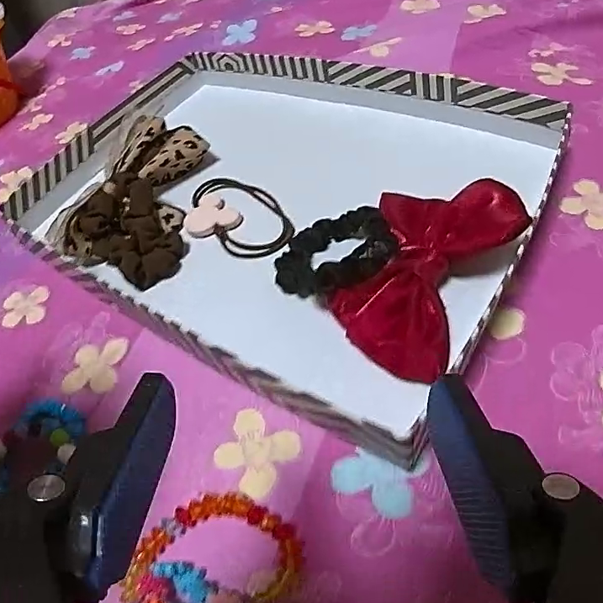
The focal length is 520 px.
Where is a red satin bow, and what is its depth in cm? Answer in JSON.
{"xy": [394, 314], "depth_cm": 22.6}
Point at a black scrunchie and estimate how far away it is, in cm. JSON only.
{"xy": [295, 277], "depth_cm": 26.5}
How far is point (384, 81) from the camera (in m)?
0.35
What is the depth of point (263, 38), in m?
0.53
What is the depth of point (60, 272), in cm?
32.8
